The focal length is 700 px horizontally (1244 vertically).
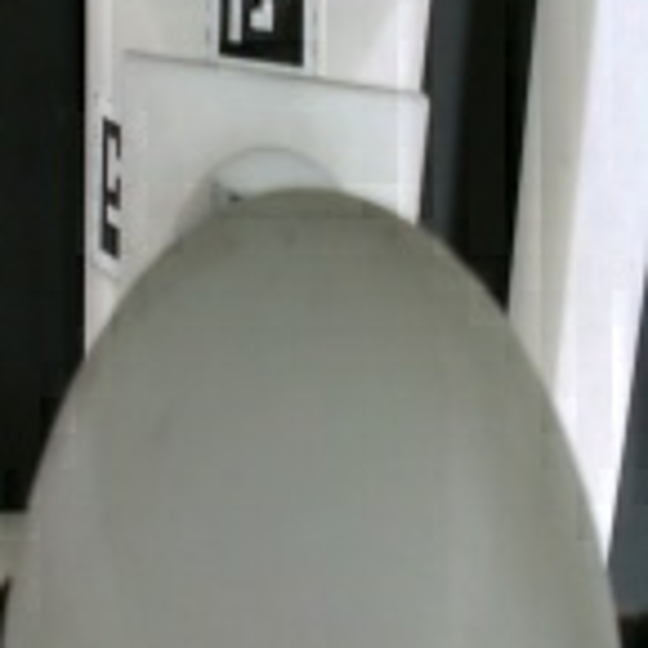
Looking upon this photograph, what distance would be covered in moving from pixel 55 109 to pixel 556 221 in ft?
0.425

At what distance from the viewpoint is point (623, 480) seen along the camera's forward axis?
23.0cm

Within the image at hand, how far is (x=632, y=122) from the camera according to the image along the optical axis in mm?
174

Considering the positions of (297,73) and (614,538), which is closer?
(297,73)

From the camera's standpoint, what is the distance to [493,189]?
0.204 metres

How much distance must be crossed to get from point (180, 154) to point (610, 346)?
0.111 m

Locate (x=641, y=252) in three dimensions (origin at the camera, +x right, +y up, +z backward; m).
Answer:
(0.077, 0.010, -0.181)

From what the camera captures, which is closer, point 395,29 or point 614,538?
point 395,29

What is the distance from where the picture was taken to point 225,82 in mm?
168

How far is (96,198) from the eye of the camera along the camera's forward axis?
0.178m

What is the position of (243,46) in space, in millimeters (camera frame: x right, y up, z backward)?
(-20, 39, -175)

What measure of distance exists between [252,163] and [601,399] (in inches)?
3.76

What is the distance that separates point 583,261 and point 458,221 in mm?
36

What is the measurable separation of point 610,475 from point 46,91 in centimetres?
15.8

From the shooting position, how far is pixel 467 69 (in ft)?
0.642

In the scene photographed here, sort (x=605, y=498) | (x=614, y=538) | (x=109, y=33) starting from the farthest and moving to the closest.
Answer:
(x=614, y=538), (x=605, y=498), (x=109, y=33)

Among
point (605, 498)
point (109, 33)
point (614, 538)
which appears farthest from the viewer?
point (614, 538)

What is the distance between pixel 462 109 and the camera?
7.79 inches

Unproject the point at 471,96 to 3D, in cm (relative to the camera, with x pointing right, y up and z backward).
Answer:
(4.0, 3.5, -19.7)

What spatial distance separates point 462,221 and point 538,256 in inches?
0.94

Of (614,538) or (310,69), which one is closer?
(310,69)

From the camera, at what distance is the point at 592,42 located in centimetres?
16.9

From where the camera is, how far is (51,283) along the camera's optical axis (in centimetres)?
19.0
